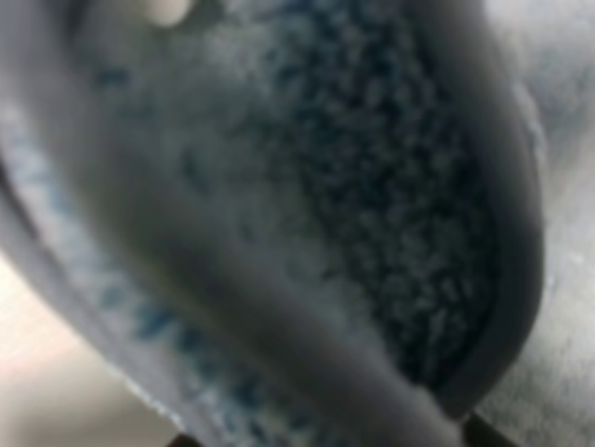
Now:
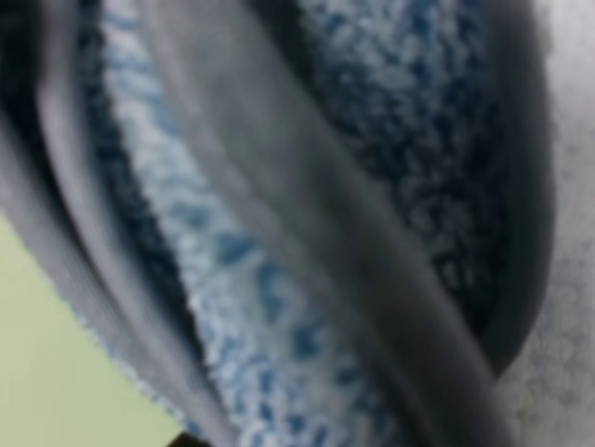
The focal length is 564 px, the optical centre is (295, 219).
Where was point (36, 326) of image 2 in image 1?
out of view
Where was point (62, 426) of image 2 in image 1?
out of view
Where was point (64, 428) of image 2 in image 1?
out of view
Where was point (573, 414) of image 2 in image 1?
out of view
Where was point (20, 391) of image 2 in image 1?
out of view
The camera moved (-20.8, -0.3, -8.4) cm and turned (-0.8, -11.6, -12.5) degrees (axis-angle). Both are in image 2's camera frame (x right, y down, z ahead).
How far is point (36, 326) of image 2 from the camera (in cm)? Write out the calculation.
Match in image 1: out of view, so can't triangulate
Estimated depth ≈ 20.1 cm
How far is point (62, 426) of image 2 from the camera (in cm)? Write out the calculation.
Match in image 1: out of view, so can't triangulate
Estimated depth ≈ 21.0 cm
